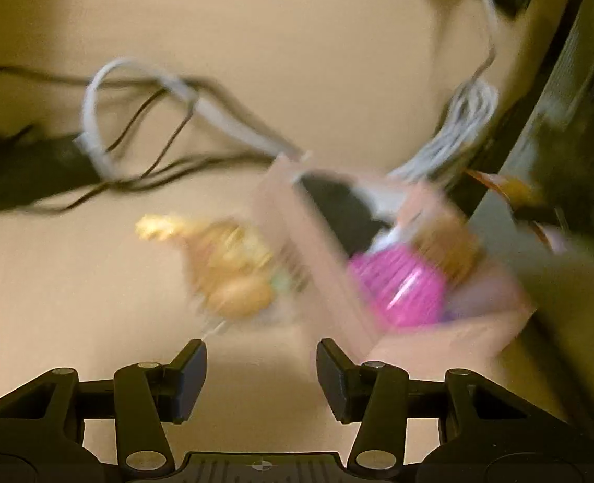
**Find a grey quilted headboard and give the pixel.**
No grey quilted headboard in view, so I can't say.

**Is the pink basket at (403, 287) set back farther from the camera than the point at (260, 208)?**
nope

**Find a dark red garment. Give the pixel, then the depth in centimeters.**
I can't see the dark red garment here.

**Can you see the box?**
yep

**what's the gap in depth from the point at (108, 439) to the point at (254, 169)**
27.1 cm

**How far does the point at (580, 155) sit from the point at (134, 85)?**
49.2 cm

